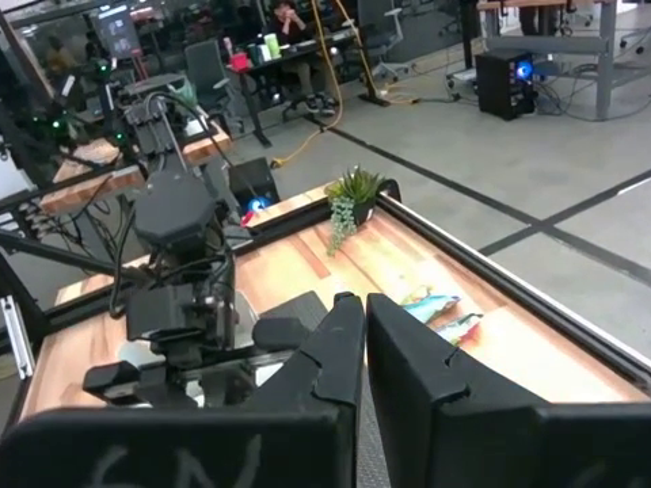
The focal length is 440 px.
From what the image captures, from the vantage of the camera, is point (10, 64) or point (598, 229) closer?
point (598, 229)

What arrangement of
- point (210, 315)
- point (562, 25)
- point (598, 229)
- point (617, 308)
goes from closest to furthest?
1. point (210, 315)
2. point (617, 308)
3. point (598, 229)
4. point (562, 25)

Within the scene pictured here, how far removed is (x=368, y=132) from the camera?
161.64 inches

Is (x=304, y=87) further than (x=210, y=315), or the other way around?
(x=304, y=87)

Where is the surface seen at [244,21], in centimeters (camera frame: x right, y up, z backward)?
(-80.0, 221.3, -436.7)

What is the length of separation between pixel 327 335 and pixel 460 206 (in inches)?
103.27

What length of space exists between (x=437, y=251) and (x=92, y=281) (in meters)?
0.76

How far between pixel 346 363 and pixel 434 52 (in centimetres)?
599.1

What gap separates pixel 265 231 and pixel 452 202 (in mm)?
1889

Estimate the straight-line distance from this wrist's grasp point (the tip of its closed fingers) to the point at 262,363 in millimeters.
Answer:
265

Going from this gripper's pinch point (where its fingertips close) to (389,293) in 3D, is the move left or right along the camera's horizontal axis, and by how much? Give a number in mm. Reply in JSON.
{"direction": "right", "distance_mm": 92}

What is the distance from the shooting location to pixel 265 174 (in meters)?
2.39

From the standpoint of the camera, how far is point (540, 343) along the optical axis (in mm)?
549

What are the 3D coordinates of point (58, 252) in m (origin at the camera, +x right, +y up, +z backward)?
(-0.487, -0.016, -0.809)

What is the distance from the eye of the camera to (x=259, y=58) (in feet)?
13.38

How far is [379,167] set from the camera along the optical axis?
333.9 cm

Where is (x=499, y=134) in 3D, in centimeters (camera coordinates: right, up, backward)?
(131.7, 82.5, -331.8)

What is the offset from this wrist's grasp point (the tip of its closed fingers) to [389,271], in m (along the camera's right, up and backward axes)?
(0.099, -0.029, -0.649)

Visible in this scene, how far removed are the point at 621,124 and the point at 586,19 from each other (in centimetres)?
77.3

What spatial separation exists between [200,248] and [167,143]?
0.21m

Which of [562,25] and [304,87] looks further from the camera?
[304,87]

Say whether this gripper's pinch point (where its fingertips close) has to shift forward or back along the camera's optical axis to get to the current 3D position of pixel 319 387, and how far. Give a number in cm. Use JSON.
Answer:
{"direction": "back", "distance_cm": 4.6}

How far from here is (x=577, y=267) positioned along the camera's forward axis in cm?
189.1

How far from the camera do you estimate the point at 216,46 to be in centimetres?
396.2

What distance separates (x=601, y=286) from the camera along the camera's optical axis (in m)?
1.76

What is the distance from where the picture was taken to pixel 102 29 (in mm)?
2998

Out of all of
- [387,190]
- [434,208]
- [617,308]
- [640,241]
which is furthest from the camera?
[434,208]
